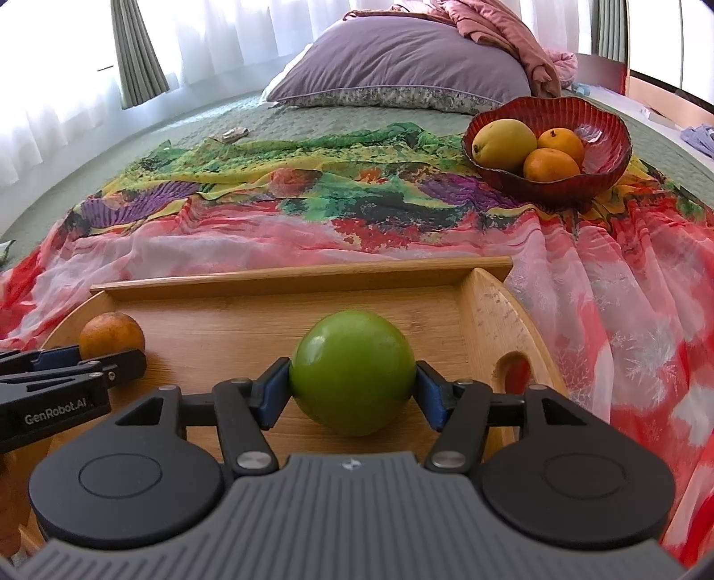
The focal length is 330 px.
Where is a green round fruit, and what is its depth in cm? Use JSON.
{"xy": [352, 370], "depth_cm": 11.1}
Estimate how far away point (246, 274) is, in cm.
23.6
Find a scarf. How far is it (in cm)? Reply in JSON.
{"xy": [313, 231], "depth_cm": 30.6}
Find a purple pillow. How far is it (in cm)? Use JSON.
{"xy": [402, 62], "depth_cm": 61.2}
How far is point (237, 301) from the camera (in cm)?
23.7
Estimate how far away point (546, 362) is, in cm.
13.5
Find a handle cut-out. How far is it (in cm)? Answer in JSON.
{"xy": [507, 366], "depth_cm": 15.9}
